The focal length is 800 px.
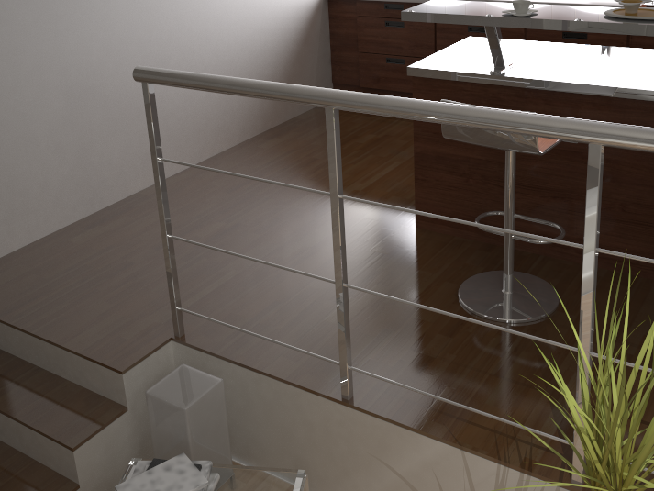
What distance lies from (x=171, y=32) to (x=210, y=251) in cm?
141

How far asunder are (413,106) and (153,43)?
258 centimetres

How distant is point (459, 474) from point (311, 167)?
244 cm

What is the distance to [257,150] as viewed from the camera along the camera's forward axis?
497 cm

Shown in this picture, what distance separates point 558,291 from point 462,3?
1253 mm

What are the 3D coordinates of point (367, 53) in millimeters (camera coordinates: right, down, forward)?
(288, -1356, 5581)

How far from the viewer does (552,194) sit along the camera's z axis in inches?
134

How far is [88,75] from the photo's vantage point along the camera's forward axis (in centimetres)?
398

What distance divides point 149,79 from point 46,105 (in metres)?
1.40

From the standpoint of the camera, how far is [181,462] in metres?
2.44

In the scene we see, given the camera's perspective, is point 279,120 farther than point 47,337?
Yes

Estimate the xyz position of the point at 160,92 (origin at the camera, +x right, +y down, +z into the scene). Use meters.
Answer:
(-0.94, -0.86, 4.42)

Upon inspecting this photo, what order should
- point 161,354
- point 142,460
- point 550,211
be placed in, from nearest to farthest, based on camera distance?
1. point 142,460
2. point 161,354
3. point 550,211

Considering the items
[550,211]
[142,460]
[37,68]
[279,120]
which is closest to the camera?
[142,460]

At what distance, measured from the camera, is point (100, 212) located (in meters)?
4.23

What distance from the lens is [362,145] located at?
496 centimetres

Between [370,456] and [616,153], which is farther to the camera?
[616,153]

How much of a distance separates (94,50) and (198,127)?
3.05 ft

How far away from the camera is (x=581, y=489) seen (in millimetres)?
2332

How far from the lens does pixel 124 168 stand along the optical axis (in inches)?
170

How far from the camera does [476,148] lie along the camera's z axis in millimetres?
3510

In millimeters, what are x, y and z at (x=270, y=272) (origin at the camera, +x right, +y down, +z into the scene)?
(-248, 111, 3543)
